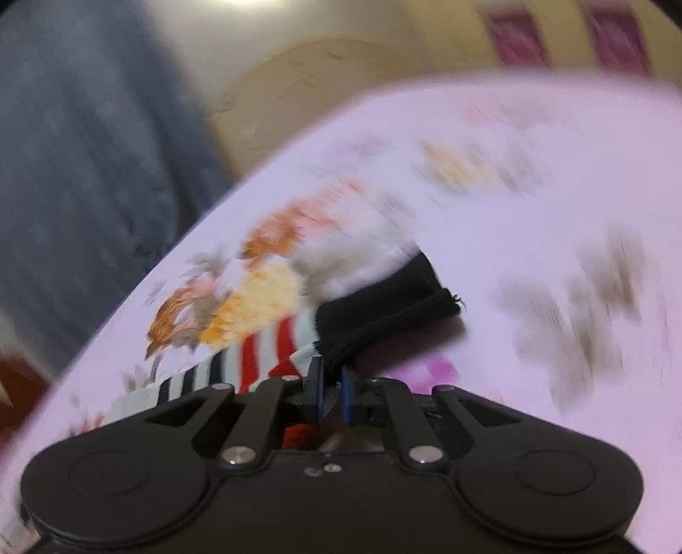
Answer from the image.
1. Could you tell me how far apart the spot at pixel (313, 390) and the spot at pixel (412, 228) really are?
About 15.0 cm
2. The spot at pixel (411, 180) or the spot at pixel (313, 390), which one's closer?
The spot at pixel (313, 390)
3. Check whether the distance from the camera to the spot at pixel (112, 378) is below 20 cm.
No
